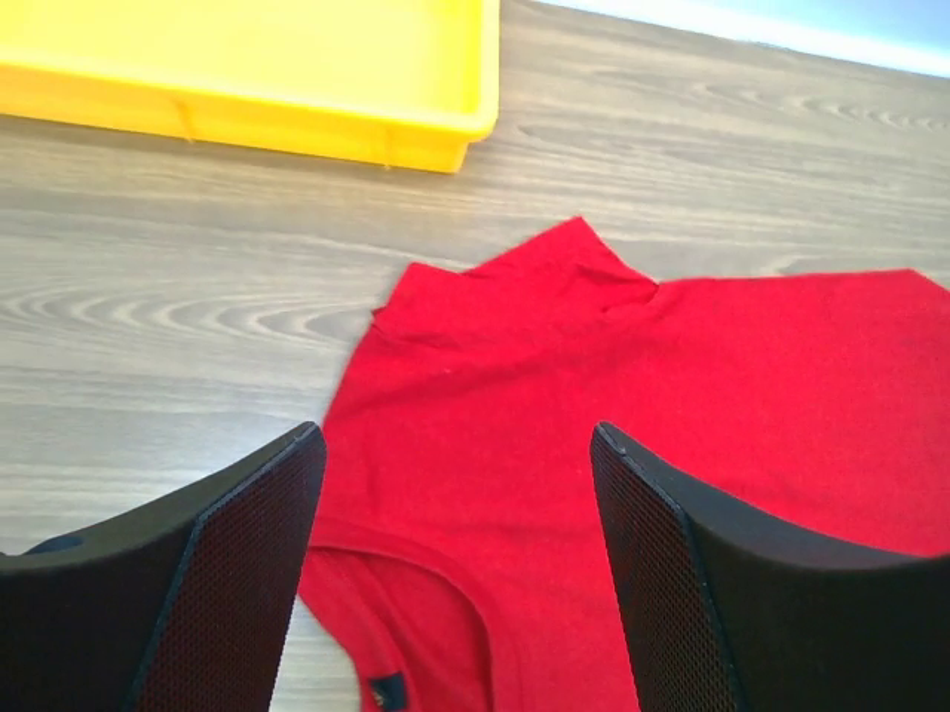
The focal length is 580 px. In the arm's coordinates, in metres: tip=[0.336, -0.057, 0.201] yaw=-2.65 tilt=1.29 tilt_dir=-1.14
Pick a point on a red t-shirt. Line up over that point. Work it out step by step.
Red t-shirt: pixel (456, 571)
Going straight down, the gripper lands at: (407, 529)
Offset right in the picture ≈ 0.027 m
Offset up in the picture ≈ -0.022 m
Picture right, in the arm's axes = (cos(yaw), sin(yaw)) = (cos(-2.65), sin(-2.65)) = (-0.882, -0.472)
Picture up, in the arm's axes = (-sin(yaw), cos(yaw)) = (0.472, -0.882)
Move = offset right × picture right + offset up × picture up = 0.027 × (-0.882, -0.472) + (-0.022) × (0.472, -0.882) = (-0.034, 0.007) m
Target = tip + move = (0.336, -0.057) + (-0.034, 0.007) = (0.302, -0.050) m
Distance to move = √((-0.034)² + 0.007²) = 0.035 m
Lined up before moving (within 0.02 m)? 0.035 ≥ 0.02, so no
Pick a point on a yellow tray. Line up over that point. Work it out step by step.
Yellow tray: pixel (388, 82)
Going straight down, the gripper lands at: (407, 529)
Offset right in the picture ≈ -0.029 m
Offset up in the picture ≈ 0.313 m
Picture right, in the arm's axes = (cos(yaw), sin(yaw)) = (cos(-2.65), sin(-2.65)) = (-0.882, -0.472)
Picture up, in the arm's axes = (-sin(yaw), cos(yaw)) = (0.472, -0.882)
Move = offset right × picture right + offset up × picture up = -0.029 × (-0.882, -0.472) + 0.313 × (0.472, -0.882) = (0.173, -0.262) m
Target = tip + move = (0.336, -0.057) + (0.173, -0.262) = (0.509, -0.319) m
Distance to move = √(0.173² + (-0.262)²) = 0.314 m
Lined up before moving (within 0.02 m)? 0.314 ≥ 0.02, so no
